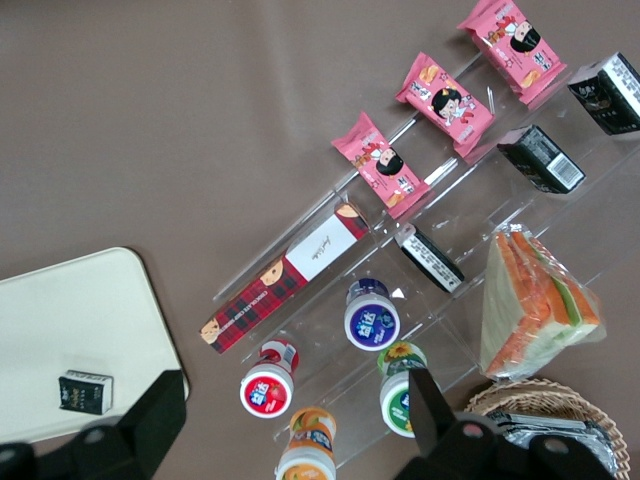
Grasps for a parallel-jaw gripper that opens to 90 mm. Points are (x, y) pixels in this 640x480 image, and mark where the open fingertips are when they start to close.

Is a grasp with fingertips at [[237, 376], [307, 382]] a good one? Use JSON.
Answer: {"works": true}

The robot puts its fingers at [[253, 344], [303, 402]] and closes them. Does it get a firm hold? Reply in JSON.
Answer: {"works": true}

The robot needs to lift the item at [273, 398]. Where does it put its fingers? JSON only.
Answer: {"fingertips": [[239, 367], [302, 391]]}

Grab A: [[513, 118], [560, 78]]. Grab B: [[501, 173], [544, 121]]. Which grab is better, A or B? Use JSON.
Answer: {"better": "B", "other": "finger_hits_object"}

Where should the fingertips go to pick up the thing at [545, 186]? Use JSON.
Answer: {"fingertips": [[497, 158], [530, 120]]}

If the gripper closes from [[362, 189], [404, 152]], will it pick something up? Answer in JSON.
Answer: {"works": true}

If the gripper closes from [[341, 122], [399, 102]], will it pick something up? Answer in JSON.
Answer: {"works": false, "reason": "off_balance"}

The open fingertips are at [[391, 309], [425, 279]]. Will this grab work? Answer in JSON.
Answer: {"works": false, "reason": "finger_hits_object"}

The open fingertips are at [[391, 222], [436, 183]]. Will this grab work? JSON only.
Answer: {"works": false, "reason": "slips"}

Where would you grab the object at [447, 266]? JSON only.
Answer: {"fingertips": [[411, 273], [445, 241]]}

